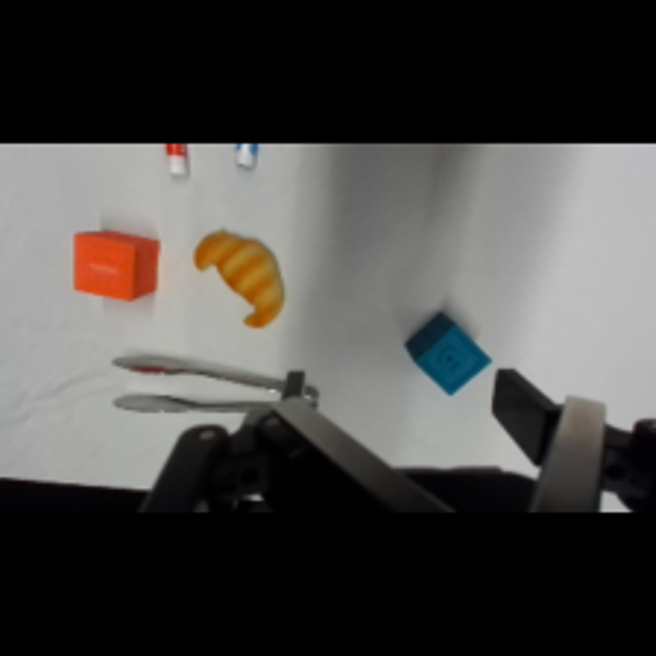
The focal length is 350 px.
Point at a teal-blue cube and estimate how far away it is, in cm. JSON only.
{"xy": [440, 349], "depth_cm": 34.8}
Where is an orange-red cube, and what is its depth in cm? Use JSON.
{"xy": [112, 265], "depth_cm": 33.0}
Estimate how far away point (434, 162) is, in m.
0.349
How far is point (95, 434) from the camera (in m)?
0.440
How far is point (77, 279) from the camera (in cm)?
33.3
